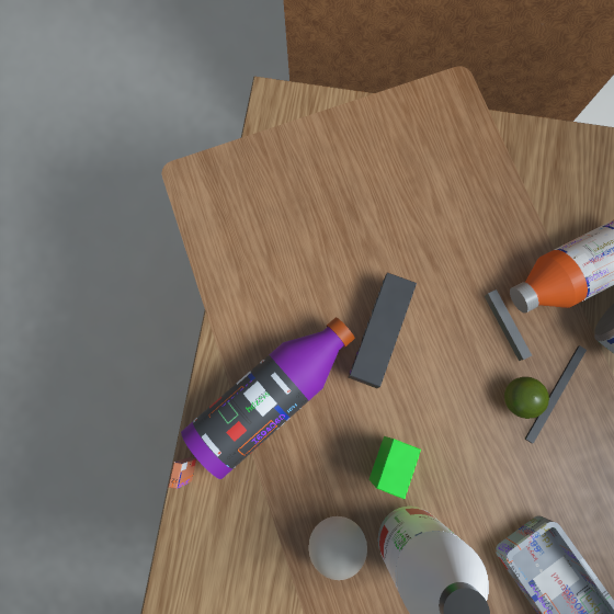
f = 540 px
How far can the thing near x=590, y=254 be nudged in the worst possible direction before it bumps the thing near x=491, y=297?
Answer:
0.9 cm
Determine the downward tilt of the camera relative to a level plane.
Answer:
78 degrees
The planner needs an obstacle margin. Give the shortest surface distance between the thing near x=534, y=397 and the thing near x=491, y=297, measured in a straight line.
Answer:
1.9 cm
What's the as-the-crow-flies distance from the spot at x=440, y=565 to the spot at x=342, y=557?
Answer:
13.4 cm
